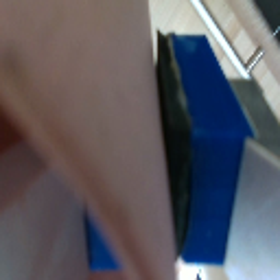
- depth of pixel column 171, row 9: 62.0 centimeters
